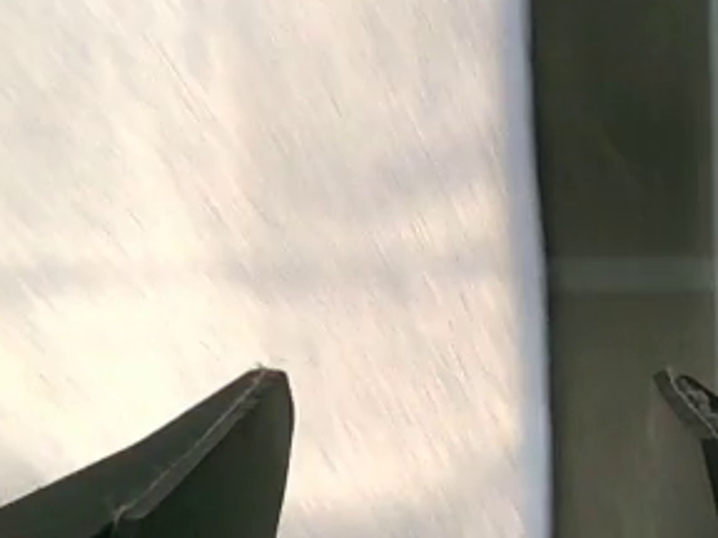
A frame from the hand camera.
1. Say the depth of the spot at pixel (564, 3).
0.232 metres
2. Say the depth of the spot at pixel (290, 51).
0.264 metres
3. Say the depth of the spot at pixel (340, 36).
0.258 metres
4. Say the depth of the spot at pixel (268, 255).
0.277 metres
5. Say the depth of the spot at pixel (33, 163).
0.305 metres
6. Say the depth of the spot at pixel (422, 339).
0.262 metres
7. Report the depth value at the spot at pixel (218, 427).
0.116 metres
